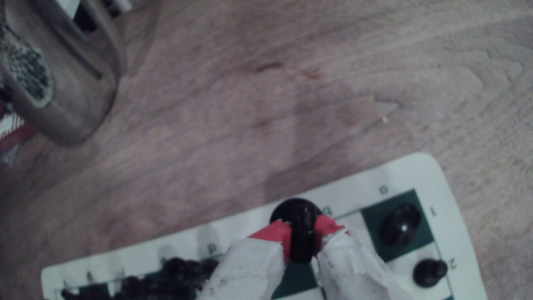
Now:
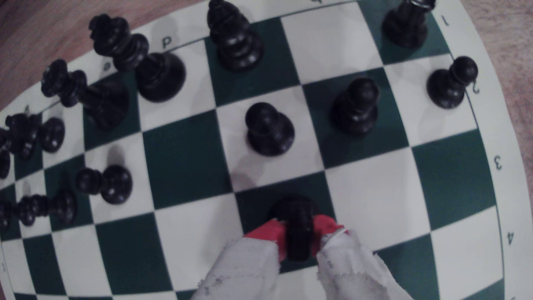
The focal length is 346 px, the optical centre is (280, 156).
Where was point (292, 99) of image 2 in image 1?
[313, 298]
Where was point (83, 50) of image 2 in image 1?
[136, 239]
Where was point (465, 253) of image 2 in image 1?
out of view
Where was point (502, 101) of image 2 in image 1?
[476, 267]
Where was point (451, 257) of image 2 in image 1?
out of view
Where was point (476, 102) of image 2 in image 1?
[453, 276]
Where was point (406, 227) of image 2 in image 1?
out of view
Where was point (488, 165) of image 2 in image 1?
out of view
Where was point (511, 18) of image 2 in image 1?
[496, 178]
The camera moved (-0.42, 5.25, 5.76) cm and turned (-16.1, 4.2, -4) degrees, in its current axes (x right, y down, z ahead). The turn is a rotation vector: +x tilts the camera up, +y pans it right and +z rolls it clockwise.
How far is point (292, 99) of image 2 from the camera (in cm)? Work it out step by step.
In image 1: (313, 298)
Lens distortion: too large to triangulate
Estimated depth ≈ 14.1 cm
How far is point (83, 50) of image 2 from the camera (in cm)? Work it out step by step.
In image 1: (136, 239)
Lens distortion: too large to triangulate
Estimated depth ≈ 16.0 cm
